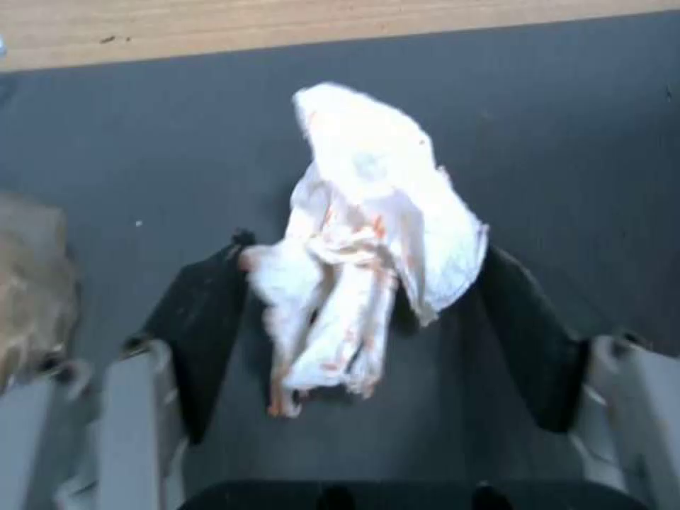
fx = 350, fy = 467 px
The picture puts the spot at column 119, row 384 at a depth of 6.9 cm.
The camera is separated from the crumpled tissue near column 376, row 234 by 10.6 cm.
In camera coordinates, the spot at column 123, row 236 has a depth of 13.6 cm.
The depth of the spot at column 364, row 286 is 10.4 cm.
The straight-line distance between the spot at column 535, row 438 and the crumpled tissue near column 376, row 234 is 7.4 cm.
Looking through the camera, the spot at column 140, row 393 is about 6.7 cm away.
